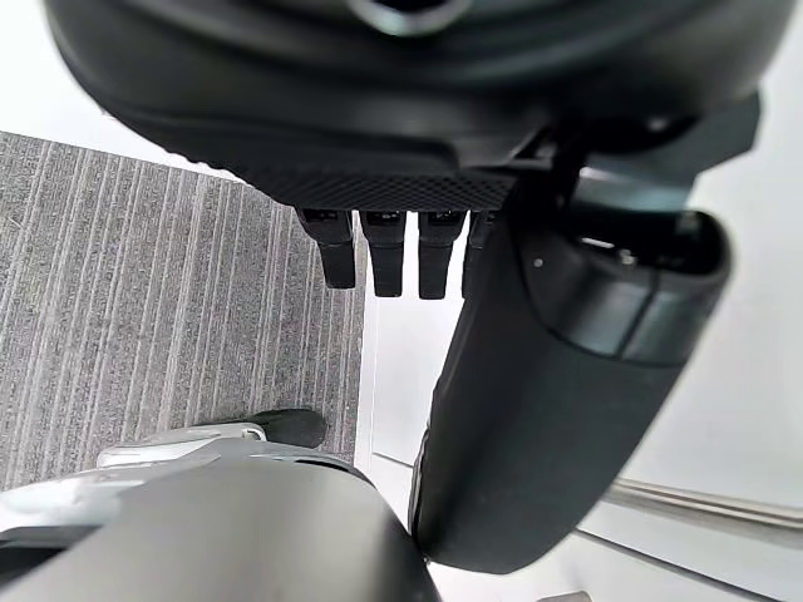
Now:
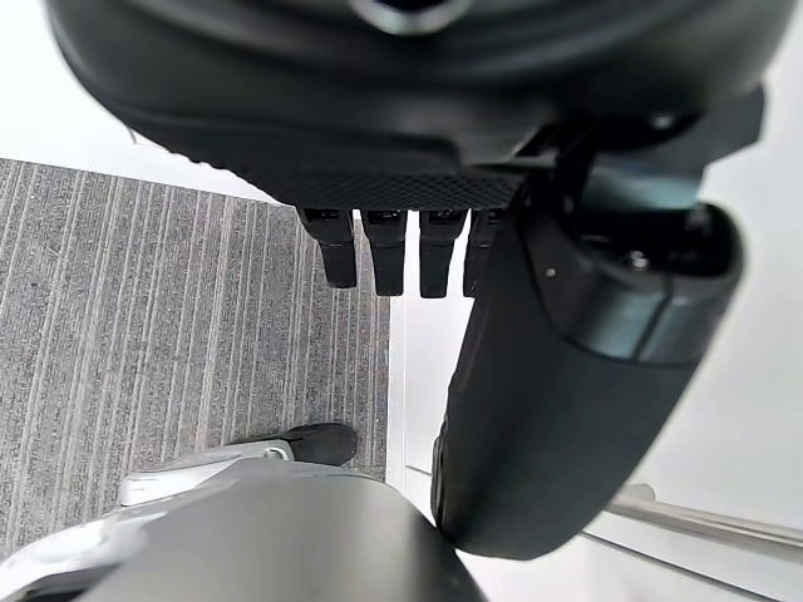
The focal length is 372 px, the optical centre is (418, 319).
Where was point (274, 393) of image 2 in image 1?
[241, 376]
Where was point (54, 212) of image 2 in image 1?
[18, 182]
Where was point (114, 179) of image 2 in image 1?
[82, 151]
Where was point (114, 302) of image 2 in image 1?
[77, 277]
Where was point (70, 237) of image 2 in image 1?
[34, 209]
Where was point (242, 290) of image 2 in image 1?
[212, 270]
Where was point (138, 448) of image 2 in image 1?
[97, 427]
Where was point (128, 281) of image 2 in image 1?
[93, 256]
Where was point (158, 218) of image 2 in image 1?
[127, 193]
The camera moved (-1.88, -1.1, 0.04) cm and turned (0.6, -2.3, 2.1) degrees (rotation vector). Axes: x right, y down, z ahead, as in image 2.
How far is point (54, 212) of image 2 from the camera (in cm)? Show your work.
In image 1: (18, 182)
Lens distortion: too large to triangulate
Depth by eye: about 53.1 cm
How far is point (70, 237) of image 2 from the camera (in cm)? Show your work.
In image 1: (34, 209)
Lens distortion: small
Corrected for the turn = (34, 209) rotated by (-0.6, 2.3, -2.1) degrees = (61, 231)
Parallax in x = 61 - 70 = -9 px, too small to triangulate
Depth by eye: about 53.4 cm
